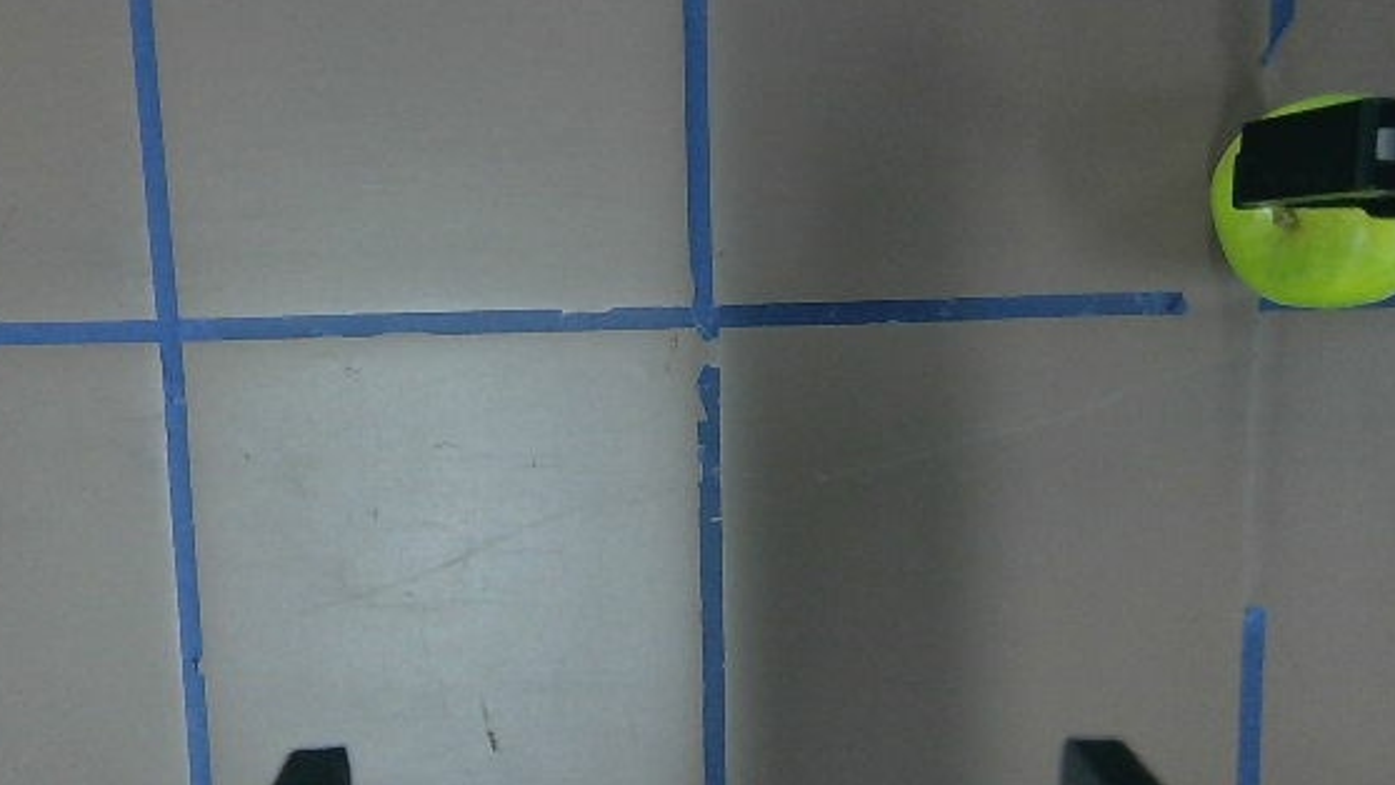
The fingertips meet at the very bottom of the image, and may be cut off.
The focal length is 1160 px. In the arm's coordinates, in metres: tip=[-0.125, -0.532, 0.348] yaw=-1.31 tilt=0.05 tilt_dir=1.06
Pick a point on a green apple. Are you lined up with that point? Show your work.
Green apple: at (1316, 258)
Spot straight below the gripper: (673, 418)
Error right in the picture ≈ 0.242 m
Error up in the picture ≈ 0.067 m
Picture right, in the arm's axes = (cos(yaw), sin(yaw)) = (cos(-1.31), sin(-1.31)) = (0.258, -0.966)
Picture up, in the arm's axes = (-sin(yaw), cos(yaw)) = (0.966, 0.258)
Move = error right · picture right + error up · picture up = 0.242 · (0.258, -0.966) + 0.067 · (0.966, 0.258) = (0.127, -0.216) m
Goal = tip + move = (-0.125, -0.532) + (0.127, -0.216) = (0.002, -0.748) m
Length of the move = √(0.127² + (-0.216)²) = 0.251 m
Lined up (within 0.02 m)? 0.251 ≥ 0.02, so no
